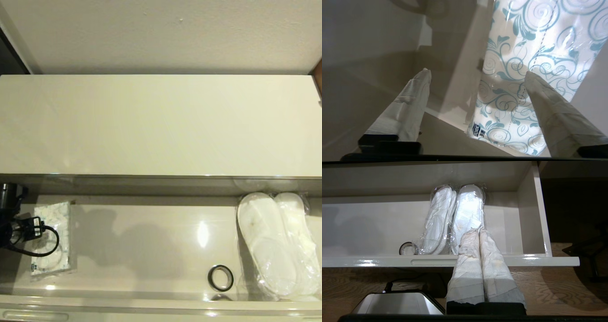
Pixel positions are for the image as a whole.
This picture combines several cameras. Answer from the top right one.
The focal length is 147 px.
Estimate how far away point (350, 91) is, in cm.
13.5
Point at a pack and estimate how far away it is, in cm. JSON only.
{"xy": [536, 44], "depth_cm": 13.6}
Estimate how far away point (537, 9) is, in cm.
12.7
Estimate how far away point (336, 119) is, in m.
0.133
